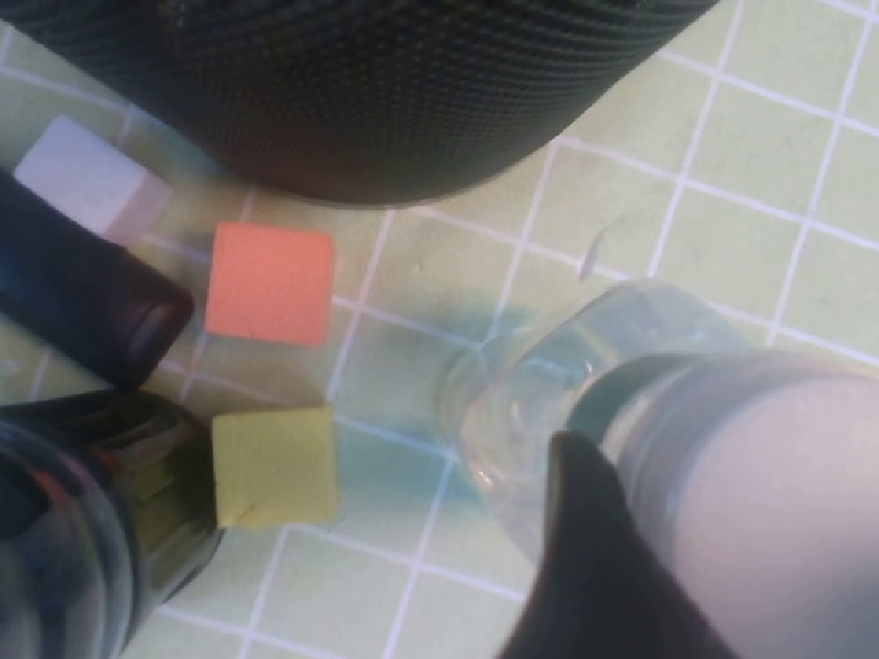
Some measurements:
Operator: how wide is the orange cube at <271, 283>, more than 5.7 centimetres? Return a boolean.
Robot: False
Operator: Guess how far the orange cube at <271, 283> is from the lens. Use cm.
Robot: 26.3 centimetres
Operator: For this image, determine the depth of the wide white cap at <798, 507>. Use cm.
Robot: 8.8 centimetres
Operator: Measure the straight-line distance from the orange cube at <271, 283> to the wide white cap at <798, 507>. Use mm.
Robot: 200 millimetres
